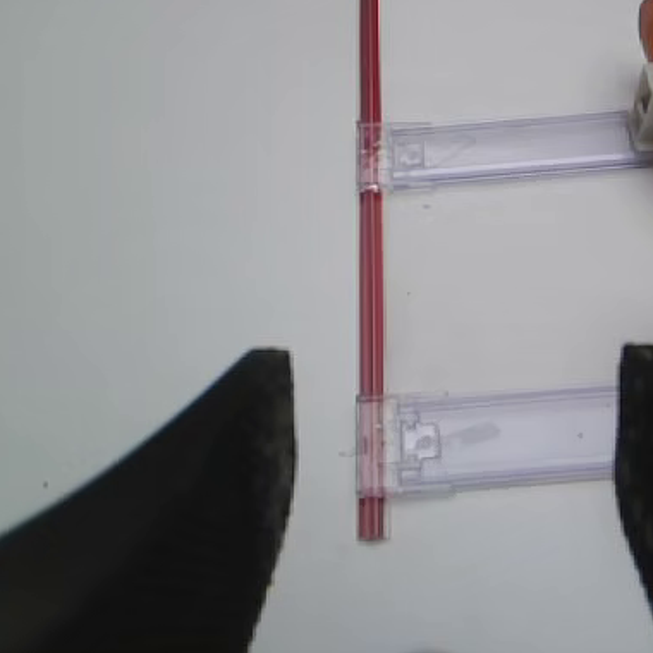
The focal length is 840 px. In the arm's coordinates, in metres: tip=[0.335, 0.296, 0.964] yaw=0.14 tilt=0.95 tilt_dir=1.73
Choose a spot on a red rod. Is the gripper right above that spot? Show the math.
Red rod: pixel (370, 507)
Spot straight below the gripper: (461, 617)
Offset right in the image ≈ -0.033 m
Offset up in the image ≈ 0.038 m
Image right, in the arm's axes = (cos(yaw), sin(yaw)) = (cos(0.14), sin(0.14)) = (0.990, 0.140)
Image up, in the arm's axes = (-sin(yaw), cos(yaw)) = (-0.140, 0.990)
Move = offset right · image right + offset up · image up = -0.033 · (0.990, 0.140) + 0.038 · (-0.140, 0.990) = (-0.038, 0.033) m
Target = tip + move = (0.335, 0.296) + (-0.038, 0.033) = (0.297, 0.329) m
Distance to move = √((-0.038)² + 0.033²) = 0.050 m
Lined up (within 0.02 m)? 0.050 ≥ 0.02, so no
